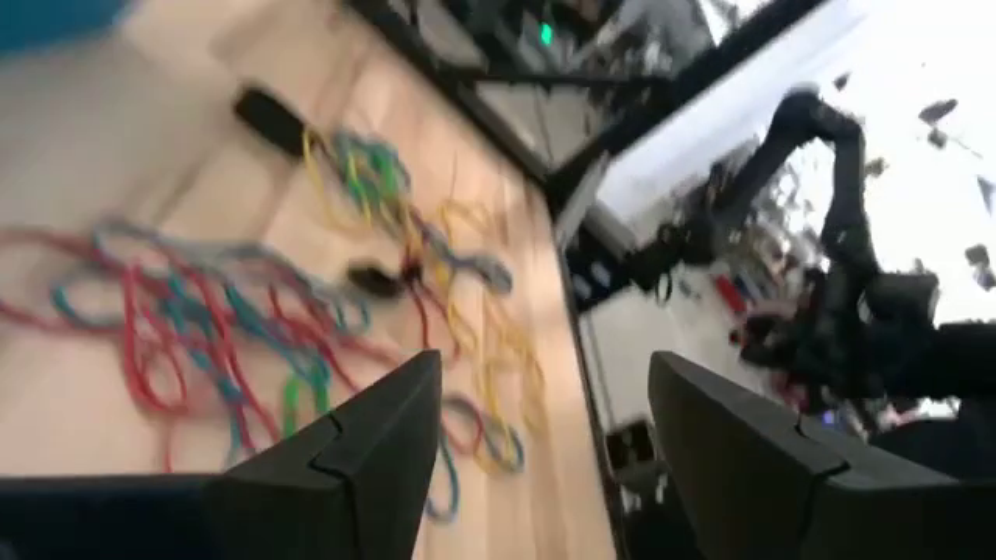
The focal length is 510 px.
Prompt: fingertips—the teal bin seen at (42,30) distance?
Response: It measures 28.2 centimetres.

